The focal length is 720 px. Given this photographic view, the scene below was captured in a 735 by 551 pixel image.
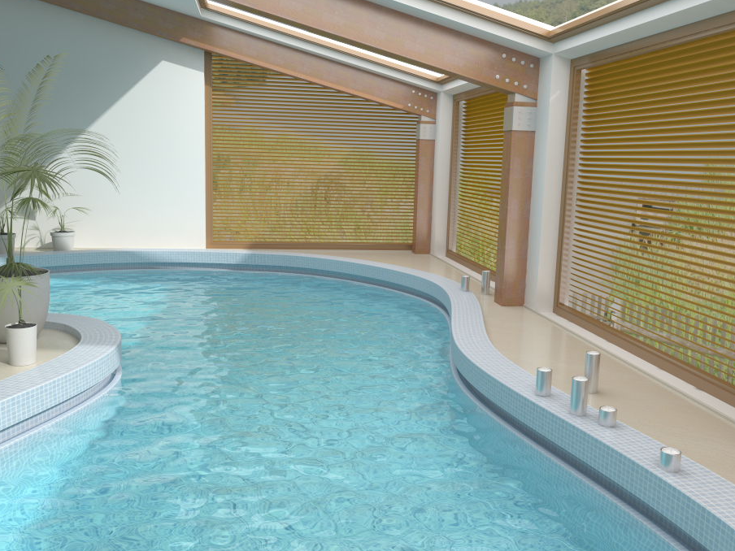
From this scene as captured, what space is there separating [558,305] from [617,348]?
1.57 meters

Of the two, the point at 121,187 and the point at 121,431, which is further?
the point at 121,187

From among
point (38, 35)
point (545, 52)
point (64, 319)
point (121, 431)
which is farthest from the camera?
point (38, 35)

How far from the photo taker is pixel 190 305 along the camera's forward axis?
986 cm

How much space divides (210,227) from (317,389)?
8.00 meters

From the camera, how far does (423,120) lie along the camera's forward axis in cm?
1363

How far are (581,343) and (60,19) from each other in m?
10.6

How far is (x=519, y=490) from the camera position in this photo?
4.59 metres

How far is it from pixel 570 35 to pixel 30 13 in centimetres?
956

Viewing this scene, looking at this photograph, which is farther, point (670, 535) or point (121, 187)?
point (121, 187)

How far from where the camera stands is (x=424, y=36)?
8447 millimetres

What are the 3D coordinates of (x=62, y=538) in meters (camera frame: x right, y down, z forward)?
(-1.64, 1.41, 3.87)

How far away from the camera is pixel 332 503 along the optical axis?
4.34 metres

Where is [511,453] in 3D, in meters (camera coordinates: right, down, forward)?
(1.03, 1.28, 5.16)

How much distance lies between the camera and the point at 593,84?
8.31 metres

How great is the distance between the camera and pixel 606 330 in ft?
24.7

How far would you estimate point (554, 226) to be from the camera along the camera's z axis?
8.68m

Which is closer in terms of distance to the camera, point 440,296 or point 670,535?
point 670,535

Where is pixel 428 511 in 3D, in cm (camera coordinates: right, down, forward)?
(36, 140, 428)

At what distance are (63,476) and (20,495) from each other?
305 mm

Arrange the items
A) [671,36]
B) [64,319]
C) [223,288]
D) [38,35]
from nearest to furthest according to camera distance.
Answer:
1. [671,36]
2. [64,319]
3. [223,288]
4. [38,35]

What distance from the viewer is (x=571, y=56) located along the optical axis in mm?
8233

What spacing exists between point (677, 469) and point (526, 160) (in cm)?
539
